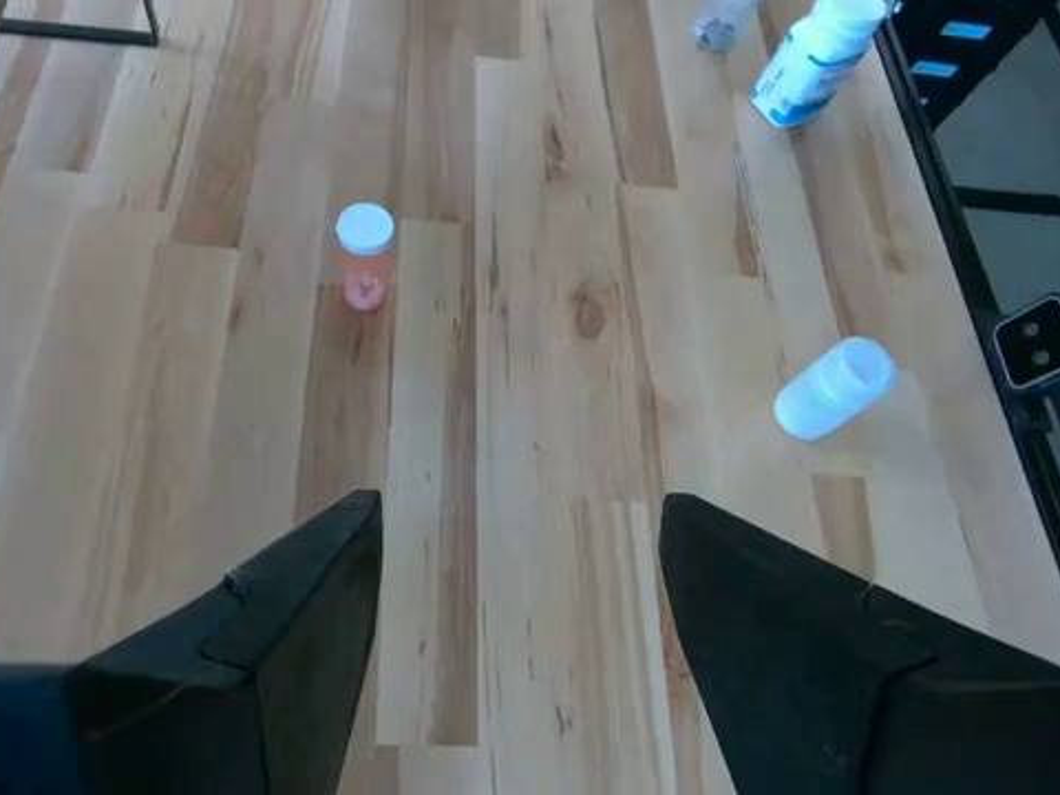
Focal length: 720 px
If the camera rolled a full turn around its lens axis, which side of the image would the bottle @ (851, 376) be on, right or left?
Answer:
right
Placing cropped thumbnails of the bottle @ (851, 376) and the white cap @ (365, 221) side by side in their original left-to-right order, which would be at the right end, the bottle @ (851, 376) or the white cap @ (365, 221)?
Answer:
the bottle
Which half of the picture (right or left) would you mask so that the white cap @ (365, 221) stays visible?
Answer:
right
